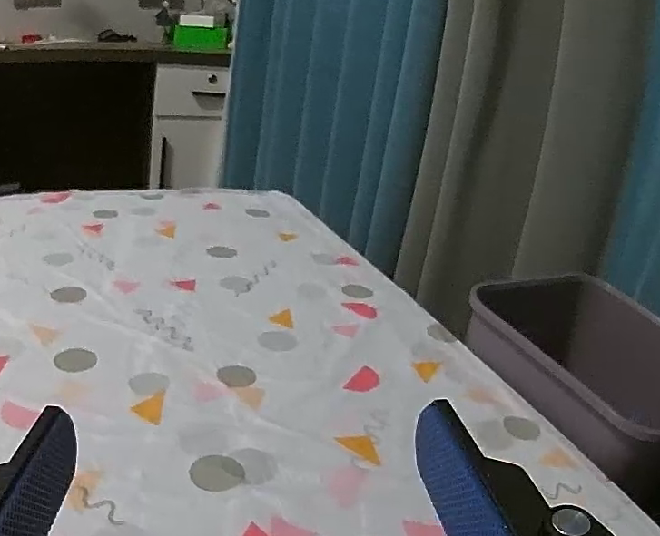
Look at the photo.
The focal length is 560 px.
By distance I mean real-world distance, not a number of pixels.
Operator: Measure pixel (88, 167) to pixel (43, 9), straight line.
Robot: 67.9 cm
Operator: Is pixel (43, 9) or pixel (522, 102) the nearer one?
Robot: pixel (522, 102)
Operator: What's the distance to pixel (64, 384) from the camera position?
Robot: 34.8 cm
Operator: Between pixel (302, 130) and pixel (64, 384), what's the distance?
Robot: 89.1 cm
Operator: Based on this photo, what's the distance between pixel (522, 102) and pixel (406, 491)?
Robot: 51.1 cm
